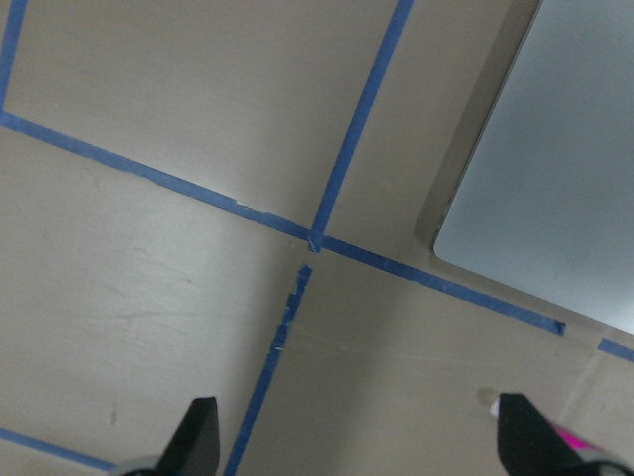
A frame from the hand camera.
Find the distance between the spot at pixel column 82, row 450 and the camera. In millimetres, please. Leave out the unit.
372
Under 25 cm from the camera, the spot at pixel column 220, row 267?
No
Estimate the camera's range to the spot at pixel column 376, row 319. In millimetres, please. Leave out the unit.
354
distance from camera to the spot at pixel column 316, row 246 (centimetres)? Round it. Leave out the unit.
34
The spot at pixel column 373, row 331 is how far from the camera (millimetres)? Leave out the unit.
356
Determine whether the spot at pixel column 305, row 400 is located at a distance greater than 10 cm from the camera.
Yes
